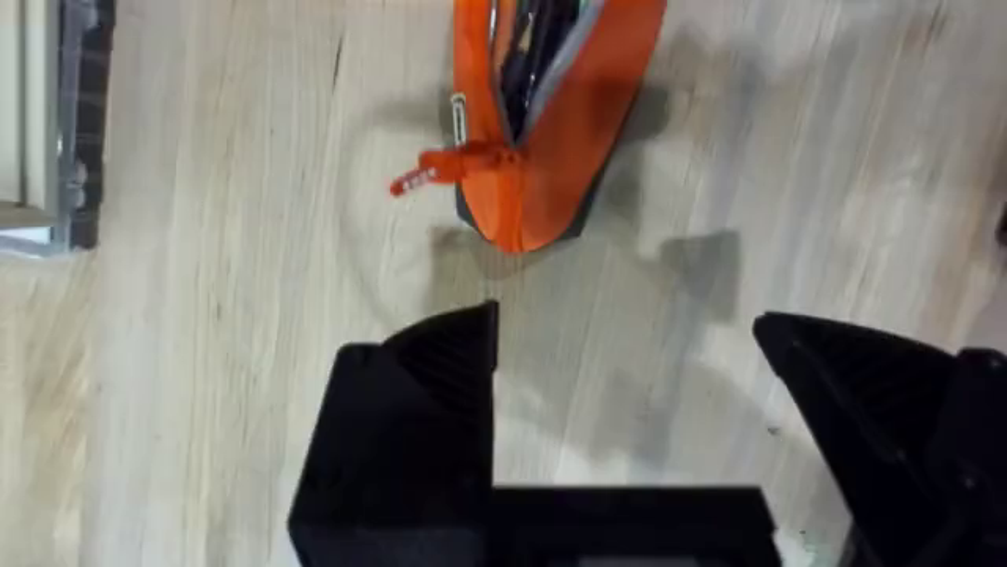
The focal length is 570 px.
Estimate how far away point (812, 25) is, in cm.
33.0
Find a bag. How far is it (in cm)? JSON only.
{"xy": [546, 112], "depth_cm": 25.6}
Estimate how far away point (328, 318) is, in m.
0.37
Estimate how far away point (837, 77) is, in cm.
33.4
